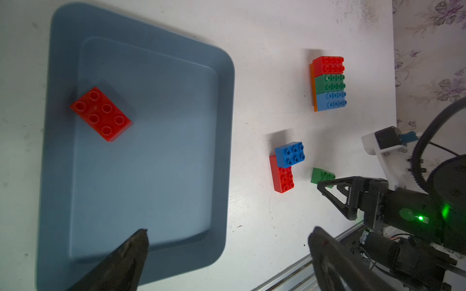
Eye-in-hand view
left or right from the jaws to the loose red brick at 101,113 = left
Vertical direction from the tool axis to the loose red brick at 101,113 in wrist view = up
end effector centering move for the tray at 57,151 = left by 0.170 metres, up by 0.009 metres
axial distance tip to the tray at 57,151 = 0.077 metres
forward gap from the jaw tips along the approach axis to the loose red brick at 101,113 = 0.109 metres
